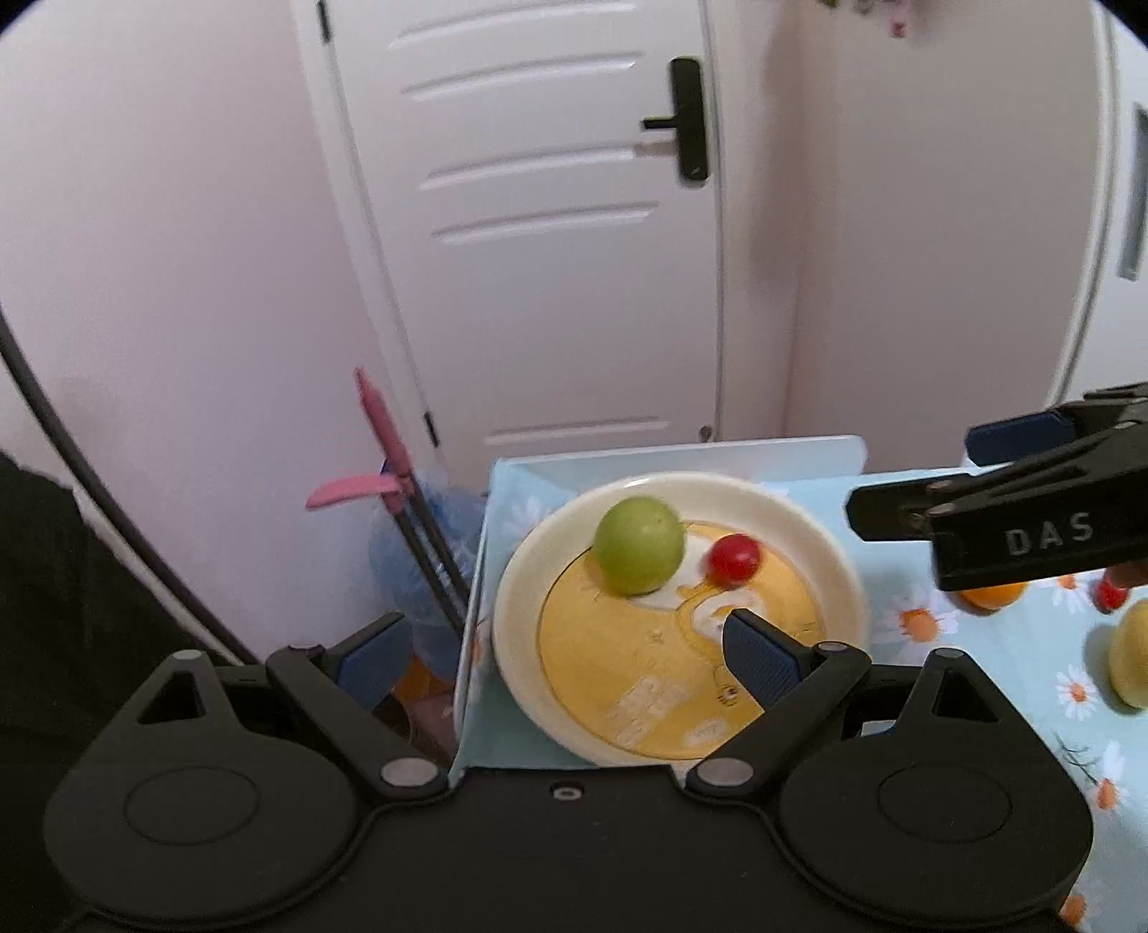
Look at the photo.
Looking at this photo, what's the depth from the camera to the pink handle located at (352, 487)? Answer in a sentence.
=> The pink handle located at (352, 487) has a depth from the camera of 49.6 cm.
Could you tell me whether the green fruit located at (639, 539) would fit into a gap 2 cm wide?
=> No
